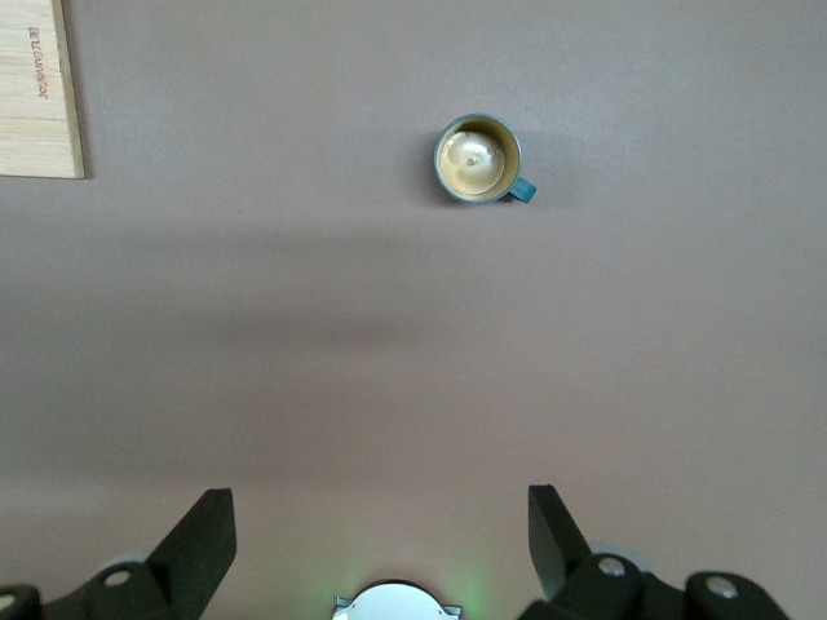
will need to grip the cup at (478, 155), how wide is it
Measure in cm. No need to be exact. 9 cm
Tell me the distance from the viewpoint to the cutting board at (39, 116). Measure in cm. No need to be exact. 55 cm
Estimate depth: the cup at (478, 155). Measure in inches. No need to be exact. 22 in
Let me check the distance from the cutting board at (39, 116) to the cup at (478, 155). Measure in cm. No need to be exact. 49 cm
